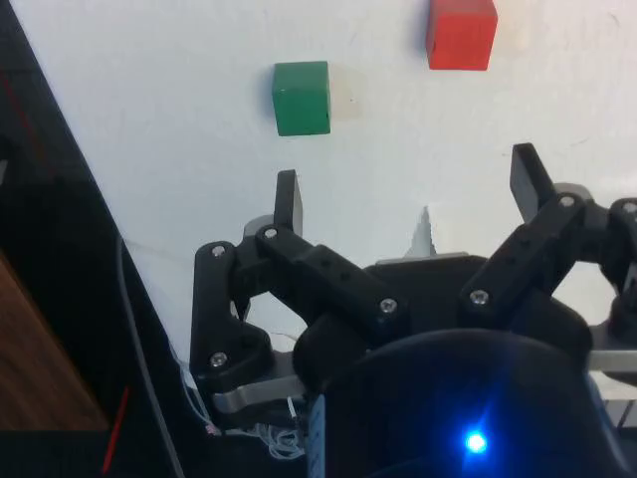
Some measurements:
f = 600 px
the spot at (444, 71) further than 40 inches from cam
Reply YES or NO. Answer: NO
Guess how far the spot at (244, 99) is from the lens. I need it in inches. Digits only. Answer: 23.7
Find the red block. Give the pixel, then the depth in inches. Answer: (460, 32), 19.5 inches
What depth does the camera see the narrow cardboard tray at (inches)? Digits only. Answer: No narrow cardboard tray in view
Locate a green block and estimate the distance from the camera (inches). Answer: (302, 98), 21.4 inches
